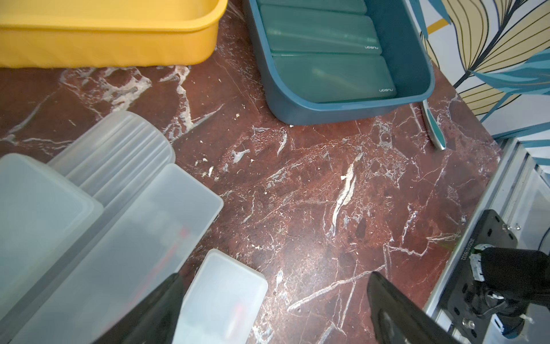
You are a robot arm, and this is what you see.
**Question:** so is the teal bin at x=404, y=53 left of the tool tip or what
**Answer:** No

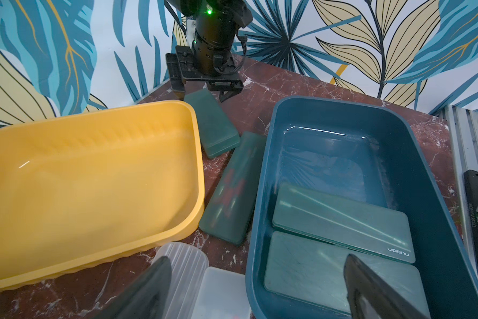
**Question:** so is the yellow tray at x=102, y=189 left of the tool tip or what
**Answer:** Yes

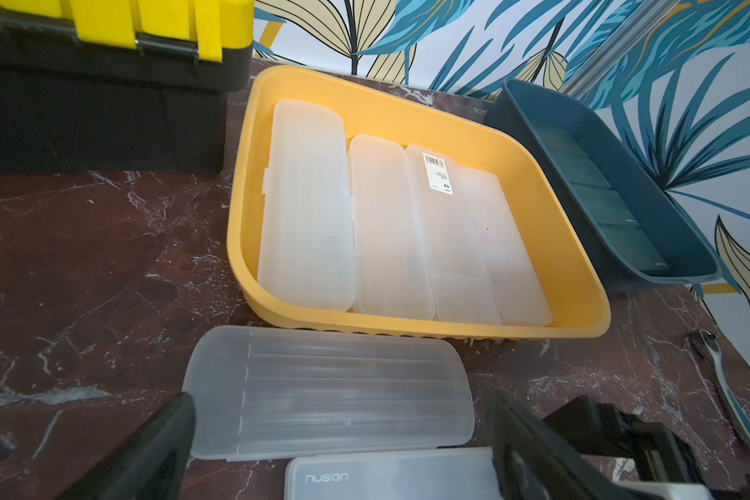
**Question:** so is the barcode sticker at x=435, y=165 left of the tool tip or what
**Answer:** No

